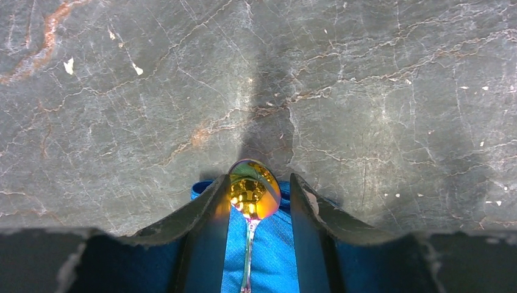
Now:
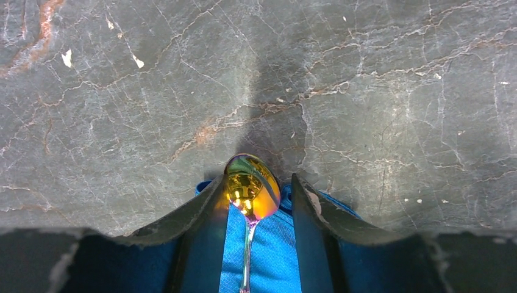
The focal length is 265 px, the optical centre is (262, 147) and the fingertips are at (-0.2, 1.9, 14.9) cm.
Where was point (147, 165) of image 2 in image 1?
[144, 167]
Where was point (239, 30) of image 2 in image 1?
[232, 40]
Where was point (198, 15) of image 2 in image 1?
[194, 27]
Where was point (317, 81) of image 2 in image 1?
[302, 86]
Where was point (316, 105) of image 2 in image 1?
[302, 109]
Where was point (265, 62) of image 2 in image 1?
[255, 70]
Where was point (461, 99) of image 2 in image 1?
[429, 101]
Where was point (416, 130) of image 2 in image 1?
[392, 130]
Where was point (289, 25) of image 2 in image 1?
[277, 36]
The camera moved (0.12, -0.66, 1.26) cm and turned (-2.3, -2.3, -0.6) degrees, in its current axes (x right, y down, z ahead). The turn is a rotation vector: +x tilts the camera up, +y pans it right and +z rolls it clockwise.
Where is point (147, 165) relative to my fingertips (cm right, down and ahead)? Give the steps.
Match in image 1: (144, 167)
Lens distortion: small, but the shift is too small to rely on once the turn is undone
Depth by eye ~ 17.9 cm
Right of the camera = (x - centre x) * depth / focal length = (147 - 262) * 17.9 / 265 = -7.8 cm
Down from the camera = (y - centre y) * depth / focal length = (165 - 147) * 17.9 / 265 = 1.2 cm
Offset = (right, down, depth) - fingertips = (-7.8, 1.2, 17.9) - (-0.2, 1.9, 14.9) = (-7.6, -0.7, 3.0) cm
If I closed now, would that point be between the fingertips? no
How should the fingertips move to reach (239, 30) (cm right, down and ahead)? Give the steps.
Match in image 1: (232, 40)
Lens distortion: small
With the camera's turn undone = (232, 40) rotated by (2.3, 2.3, 0.6) degrees = (243, 28)
Parallax in x = 243 - 239 = 4 px, too small to triangulate
Depth by eye ~ 13.7 cm
Right of the camera = (x - centre x) * depth / focal length = (239 - 262) * 13.7 / 265 = -1.2 cm
Down from the camera = (y - centre y) * depth / focal length = (30 - 147) * 13.7 / 265 = -6.0 cm
Offset = (right, down, depth) - fingertips = (-1.2, -6.0, 13.7) - (-0.2, 1.9, 14.9) = (-1.0, -7.9, -1.2) cm
If I closed now, would that point be between the fingertips? no
